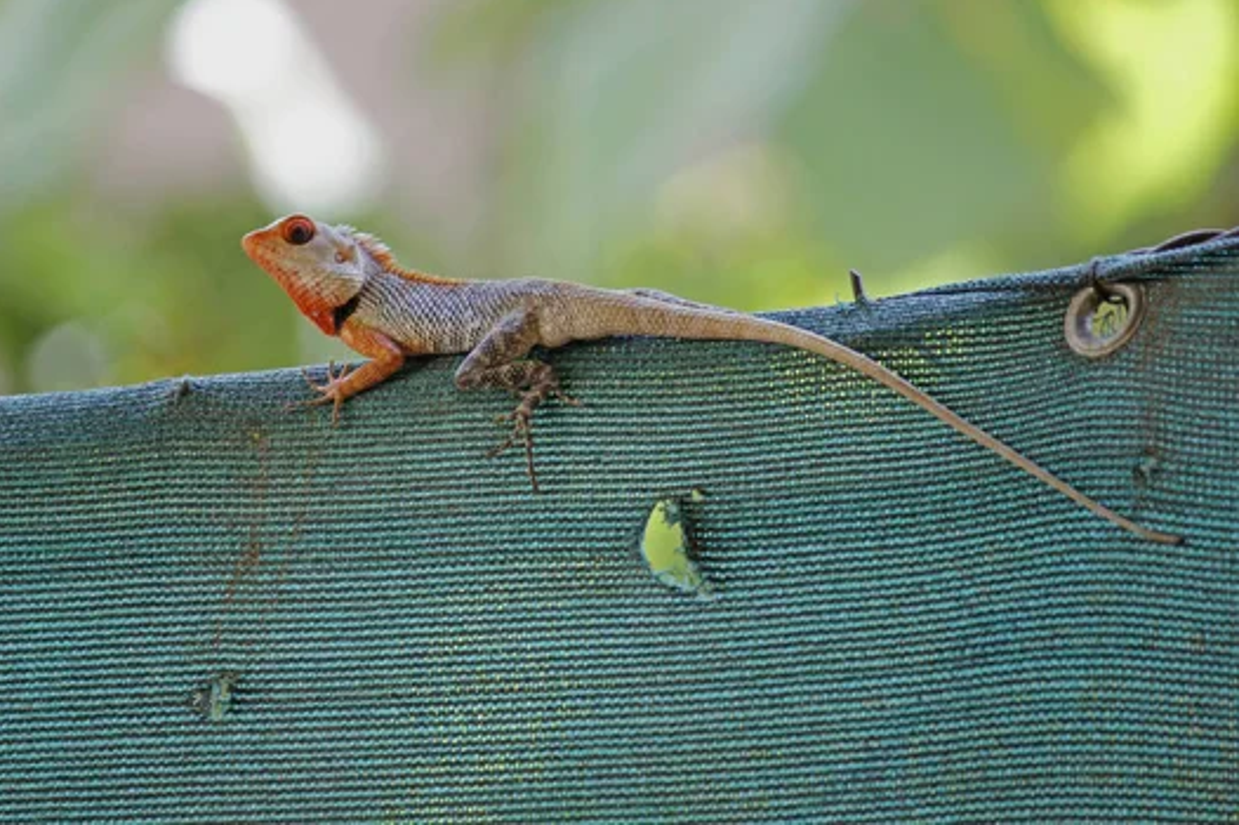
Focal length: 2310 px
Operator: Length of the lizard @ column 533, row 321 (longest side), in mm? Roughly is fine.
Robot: 260
